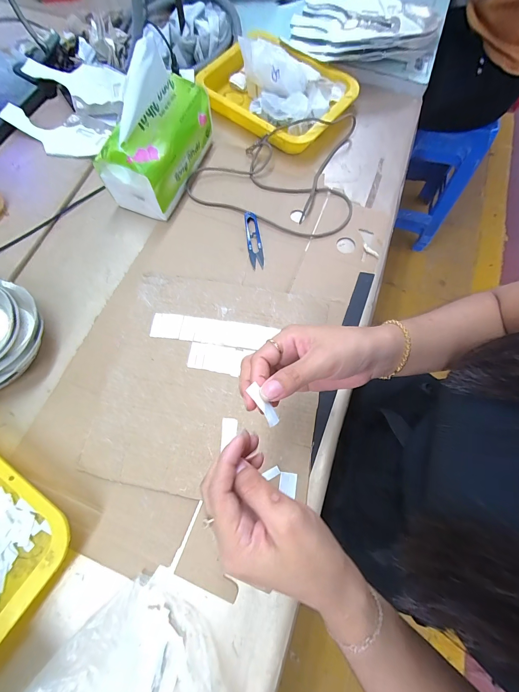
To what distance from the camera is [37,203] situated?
49.6cm

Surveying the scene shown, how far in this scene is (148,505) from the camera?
360mm

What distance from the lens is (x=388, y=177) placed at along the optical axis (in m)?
0.527

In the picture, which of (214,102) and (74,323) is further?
(214,102)

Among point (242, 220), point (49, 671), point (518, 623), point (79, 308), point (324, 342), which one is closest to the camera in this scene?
point (518, 623)

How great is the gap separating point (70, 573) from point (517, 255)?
1.813 metres

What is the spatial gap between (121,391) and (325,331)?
28.9 cm

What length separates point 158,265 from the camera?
0.458m

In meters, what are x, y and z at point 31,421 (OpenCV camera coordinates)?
(-0.298, 0.098, 0.393)

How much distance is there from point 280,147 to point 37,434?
582 mm

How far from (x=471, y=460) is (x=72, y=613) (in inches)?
16.66

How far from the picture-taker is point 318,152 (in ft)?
1.780

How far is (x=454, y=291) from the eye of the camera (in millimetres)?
1257

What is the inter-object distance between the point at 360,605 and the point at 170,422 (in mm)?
272

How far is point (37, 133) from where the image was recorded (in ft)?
1.760

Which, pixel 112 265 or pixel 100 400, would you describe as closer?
pixel 100 400

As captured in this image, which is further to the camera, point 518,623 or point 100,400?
point 100,400

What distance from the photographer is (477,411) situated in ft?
0.724

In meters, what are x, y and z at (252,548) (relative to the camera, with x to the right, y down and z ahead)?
(-0.004, 0.123, 0.183)

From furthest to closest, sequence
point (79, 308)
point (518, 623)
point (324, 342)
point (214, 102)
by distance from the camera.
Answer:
1. point (214, 102)
2. point (79, 308)
3. point (324, 342)
4. point (518, 623)

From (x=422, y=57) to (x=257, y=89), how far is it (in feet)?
1.068

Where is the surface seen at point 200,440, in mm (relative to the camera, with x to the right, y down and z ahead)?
(-75, 119, 381)

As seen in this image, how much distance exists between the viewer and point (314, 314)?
0.430m
